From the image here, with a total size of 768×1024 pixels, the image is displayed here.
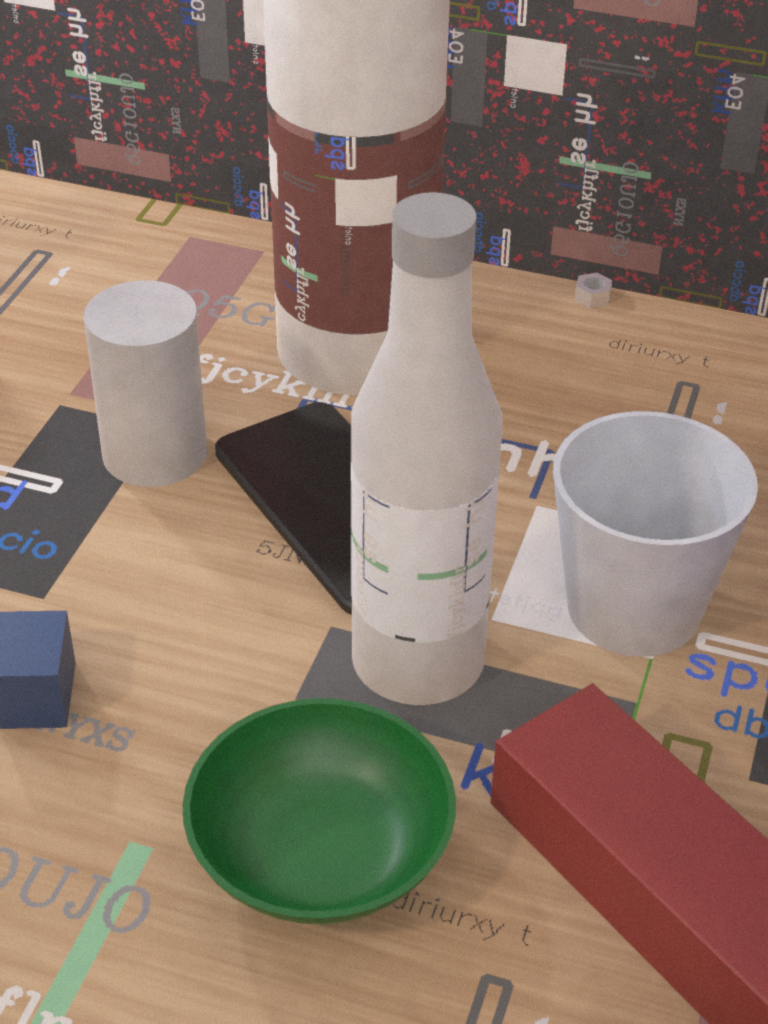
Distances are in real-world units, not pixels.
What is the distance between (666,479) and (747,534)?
7.2 centimetres

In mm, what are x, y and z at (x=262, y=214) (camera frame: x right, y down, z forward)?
(-89, -219, 1227)

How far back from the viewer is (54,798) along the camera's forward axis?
691 millimetres

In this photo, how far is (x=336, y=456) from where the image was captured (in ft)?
2.762

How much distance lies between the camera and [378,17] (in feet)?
2.456

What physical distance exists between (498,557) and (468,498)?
0.149 m

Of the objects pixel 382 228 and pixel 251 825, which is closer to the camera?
pixel 251 825

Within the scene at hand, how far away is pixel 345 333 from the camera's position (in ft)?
2.838

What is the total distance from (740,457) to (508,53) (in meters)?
0.450

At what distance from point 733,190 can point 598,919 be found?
0.594 meters

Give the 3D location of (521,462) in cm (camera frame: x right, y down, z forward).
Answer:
(7.0, -2.5, 85.3)

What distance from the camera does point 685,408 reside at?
2.909 feet

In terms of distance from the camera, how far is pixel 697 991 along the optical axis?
613mm

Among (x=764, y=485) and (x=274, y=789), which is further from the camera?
(x=764, y=485)

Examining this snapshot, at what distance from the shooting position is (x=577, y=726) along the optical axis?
2.193 feet

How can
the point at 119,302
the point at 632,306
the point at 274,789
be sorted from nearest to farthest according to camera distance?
the point at 274,789, the point at 119,302, the point at 632,306

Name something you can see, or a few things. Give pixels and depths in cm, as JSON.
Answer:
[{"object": "cylinder", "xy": [147, 382], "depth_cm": 79.2}, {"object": "cup", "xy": [648, 500], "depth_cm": 77.5}]

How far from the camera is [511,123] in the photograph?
3.650 feet
